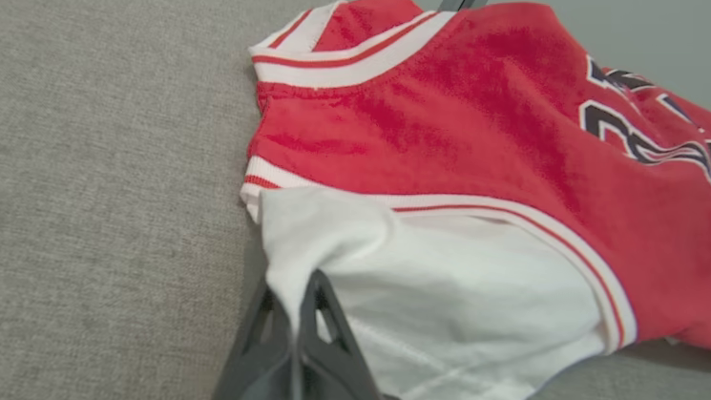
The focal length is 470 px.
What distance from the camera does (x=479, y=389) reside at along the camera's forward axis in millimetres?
146

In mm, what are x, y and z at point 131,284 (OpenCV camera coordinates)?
(-65, 25, 130)

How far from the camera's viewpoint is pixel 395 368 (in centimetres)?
13.6

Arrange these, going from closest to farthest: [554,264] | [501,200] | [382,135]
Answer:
1. [554,264]
2. [501,200]
3. [382,135]

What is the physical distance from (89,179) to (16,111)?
1.55 inches

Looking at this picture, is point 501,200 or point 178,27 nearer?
point 501,200

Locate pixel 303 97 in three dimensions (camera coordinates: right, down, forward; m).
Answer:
(-0.023, -0.044, 0.207)

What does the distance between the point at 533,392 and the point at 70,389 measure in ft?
0.454

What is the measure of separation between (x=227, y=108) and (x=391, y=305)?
0.115m

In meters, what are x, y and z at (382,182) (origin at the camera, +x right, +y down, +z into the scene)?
(0.010, -0.006, 0.185)

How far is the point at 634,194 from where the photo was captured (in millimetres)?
196

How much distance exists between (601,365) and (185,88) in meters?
0.202

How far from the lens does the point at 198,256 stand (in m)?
0.145

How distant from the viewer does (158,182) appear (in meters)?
0.157

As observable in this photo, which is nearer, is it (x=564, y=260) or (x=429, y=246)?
(x=429, y=246)

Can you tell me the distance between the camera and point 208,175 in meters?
0.168

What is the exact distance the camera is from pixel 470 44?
0.219 meters

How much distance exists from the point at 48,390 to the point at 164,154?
0.090m

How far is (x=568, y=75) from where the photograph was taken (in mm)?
218

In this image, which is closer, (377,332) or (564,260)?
(377,332)

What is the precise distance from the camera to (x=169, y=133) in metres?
0.175

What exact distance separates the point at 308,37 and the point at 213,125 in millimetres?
73

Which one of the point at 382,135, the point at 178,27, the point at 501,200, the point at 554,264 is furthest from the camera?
the point at 178,27
